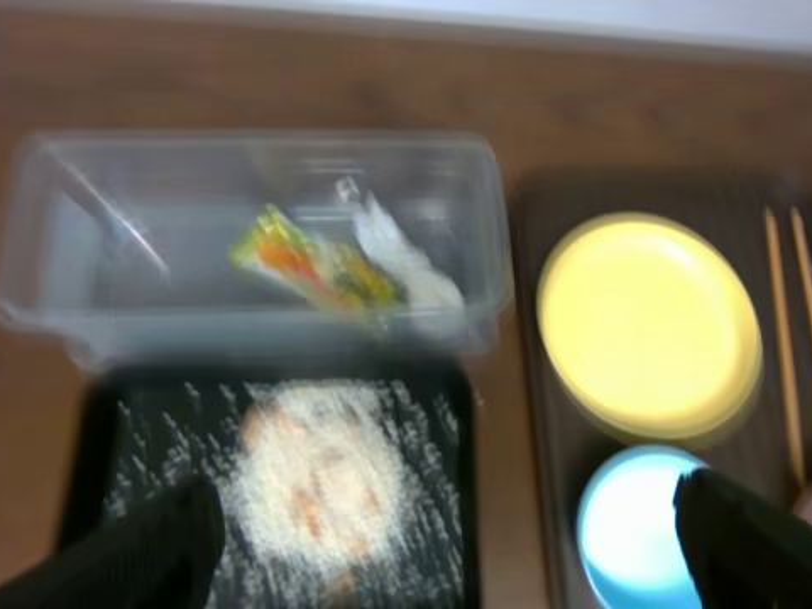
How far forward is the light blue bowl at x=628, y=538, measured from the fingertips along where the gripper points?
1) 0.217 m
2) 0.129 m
1

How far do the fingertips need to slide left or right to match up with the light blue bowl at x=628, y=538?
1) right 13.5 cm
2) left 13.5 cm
1

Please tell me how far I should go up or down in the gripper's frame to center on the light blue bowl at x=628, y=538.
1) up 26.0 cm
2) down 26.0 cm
2

